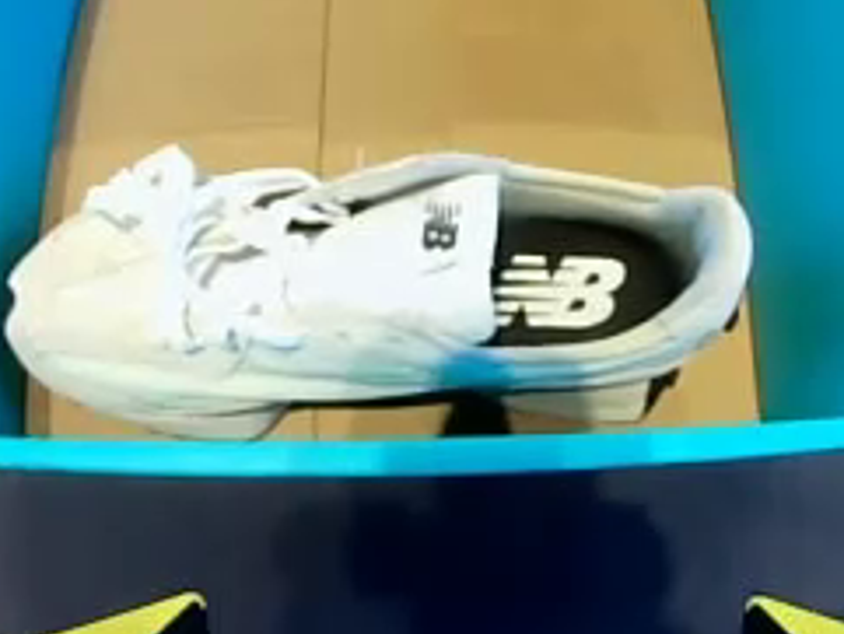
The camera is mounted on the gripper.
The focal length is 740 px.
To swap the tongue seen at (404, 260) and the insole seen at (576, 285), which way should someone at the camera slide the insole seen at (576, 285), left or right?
Left.
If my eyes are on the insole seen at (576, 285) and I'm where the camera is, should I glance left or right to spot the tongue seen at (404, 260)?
Left.
